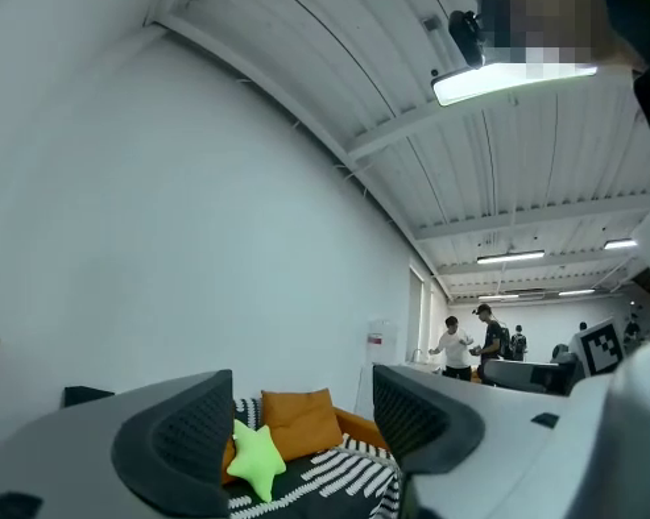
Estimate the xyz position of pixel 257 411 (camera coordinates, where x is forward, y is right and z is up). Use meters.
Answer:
(0.832, -0.340, -0.800)

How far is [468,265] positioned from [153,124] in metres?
5.136

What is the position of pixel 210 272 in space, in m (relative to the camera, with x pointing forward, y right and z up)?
(0.849, -0.543, -0.054)

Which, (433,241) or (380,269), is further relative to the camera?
(433,241)

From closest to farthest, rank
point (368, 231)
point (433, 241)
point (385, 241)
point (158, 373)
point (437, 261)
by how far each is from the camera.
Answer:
point (158, 373)
point (368, 231)
point (385, 241)
point (433, 241)
point (437, 261)

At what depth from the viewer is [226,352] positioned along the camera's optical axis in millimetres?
837

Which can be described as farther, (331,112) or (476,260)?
(476,260)

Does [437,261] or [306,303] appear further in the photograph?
[437,261]

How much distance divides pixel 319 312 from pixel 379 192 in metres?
1.496

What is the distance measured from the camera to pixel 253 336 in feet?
3.190

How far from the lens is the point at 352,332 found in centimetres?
168.6

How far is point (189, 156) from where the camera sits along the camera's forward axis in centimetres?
81.7

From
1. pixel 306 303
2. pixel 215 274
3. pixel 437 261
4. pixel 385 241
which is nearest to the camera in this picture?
pixel 215 274

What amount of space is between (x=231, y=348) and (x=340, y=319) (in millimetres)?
934

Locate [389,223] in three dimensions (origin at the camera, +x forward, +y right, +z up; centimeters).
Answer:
(270.1, 89.2, 50.4)

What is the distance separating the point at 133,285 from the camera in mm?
579

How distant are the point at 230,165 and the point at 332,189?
0.969 metres

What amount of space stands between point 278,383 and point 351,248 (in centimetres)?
128.2

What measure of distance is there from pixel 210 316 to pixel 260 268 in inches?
15.03

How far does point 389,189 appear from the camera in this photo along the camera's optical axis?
2348 mm

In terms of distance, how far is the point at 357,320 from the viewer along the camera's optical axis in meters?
1.773

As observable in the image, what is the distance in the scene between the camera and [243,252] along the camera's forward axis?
1.006 meters

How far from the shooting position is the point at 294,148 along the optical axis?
1.445 m
